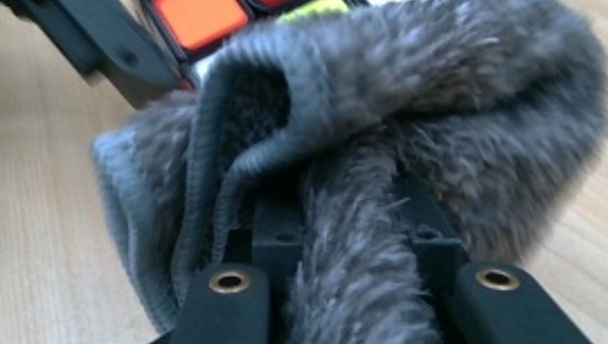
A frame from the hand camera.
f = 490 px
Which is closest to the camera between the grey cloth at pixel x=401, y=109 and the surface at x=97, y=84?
the grey cloth at pixel x=401, y=109
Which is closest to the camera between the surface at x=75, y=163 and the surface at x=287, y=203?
the surface at x=287, y=203
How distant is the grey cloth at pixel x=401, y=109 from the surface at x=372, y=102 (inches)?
0.4 in
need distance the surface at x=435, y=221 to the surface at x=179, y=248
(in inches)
1.9 in
